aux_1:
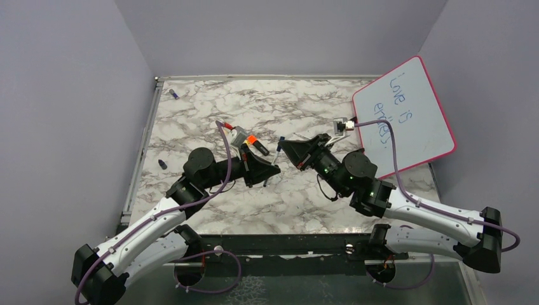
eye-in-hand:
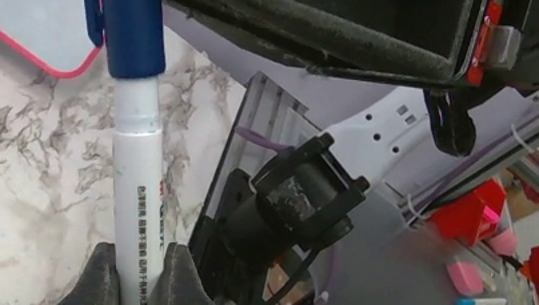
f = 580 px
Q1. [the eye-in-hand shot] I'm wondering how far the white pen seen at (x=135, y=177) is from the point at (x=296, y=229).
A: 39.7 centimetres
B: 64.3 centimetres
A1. A

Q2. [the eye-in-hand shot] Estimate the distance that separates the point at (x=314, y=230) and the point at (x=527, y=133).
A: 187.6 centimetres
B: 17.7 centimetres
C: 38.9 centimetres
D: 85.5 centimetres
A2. C

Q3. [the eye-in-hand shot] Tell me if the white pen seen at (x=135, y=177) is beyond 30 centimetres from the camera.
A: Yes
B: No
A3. B

